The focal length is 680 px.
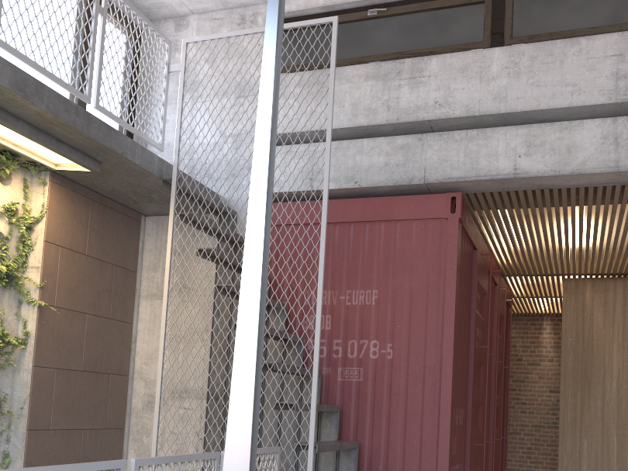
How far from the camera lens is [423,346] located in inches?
224

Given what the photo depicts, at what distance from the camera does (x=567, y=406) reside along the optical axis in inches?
338

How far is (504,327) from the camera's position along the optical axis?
329 inches

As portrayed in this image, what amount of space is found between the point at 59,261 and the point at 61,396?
1110 millimetres

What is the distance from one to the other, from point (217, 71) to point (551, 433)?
357 inches

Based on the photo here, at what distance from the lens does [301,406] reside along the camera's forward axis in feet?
16.1

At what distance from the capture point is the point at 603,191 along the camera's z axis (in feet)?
20.4

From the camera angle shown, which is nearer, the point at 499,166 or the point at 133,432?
the point at 499,166

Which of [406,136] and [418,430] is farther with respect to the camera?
[406,136]

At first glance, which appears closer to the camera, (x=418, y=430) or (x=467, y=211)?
(x=418, y=430)

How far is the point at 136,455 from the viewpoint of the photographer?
6297mm

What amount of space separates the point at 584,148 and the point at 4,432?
509 cm

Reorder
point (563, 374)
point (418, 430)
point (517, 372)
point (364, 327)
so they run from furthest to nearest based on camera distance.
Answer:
point (517, 372)
point (563, 374)
point (364, 327)
point (418, 430)

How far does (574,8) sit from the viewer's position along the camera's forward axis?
5958mm

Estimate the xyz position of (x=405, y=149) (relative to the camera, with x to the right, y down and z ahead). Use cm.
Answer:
(80, -73, 608)

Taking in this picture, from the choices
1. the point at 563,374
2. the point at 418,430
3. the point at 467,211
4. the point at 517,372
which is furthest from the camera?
the point at 517,372

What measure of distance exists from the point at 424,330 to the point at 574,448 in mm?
4113

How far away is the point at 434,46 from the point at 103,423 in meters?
4.48

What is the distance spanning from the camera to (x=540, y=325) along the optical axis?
12753 mm

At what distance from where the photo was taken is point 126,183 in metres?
5.94

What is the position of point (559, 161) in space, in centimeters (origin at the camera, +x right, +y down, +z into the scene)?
(197, -58, 556)

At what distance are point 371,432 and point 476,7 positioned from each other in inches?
149

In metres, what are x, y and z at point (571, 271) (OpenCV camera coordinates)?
(3.51, 0.48, 9.23)
